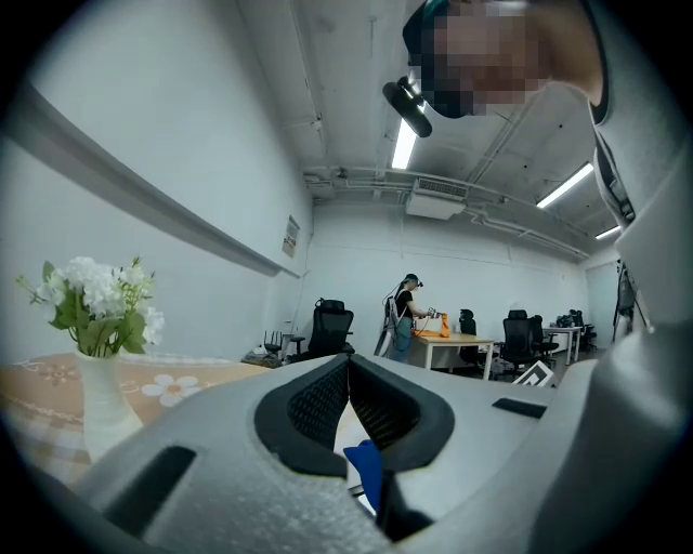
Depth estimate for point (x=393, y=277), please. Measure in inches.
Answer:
110.7
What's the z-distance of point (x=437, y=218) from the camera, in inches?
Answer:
109.6
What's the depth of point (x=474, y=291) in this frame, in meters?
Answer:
2.665
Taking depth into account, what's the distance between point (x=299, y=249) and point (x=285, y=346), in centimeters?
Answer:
160.2
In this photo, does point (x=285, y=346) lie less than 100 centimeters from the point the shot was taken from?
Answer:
No.
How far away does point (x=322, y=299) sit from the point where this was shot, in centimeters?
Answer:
240.4
